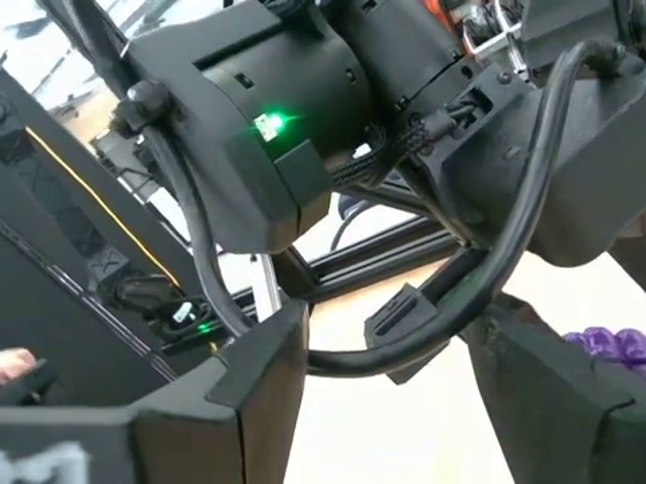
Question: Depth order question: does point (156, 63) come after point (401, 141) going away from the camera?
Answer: No

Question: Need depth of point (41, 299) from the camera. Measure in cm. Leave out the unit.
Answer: 196.4

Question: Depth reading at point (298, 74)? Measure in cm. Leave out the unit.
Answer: 13.8

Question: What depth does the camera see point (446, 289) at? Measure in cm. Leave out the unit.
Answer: 17.5

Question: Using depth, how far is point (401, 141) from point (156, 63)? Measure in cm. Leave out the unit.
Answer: 8.3

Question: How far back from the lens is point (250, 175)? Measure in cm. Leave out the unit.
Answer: 12.7

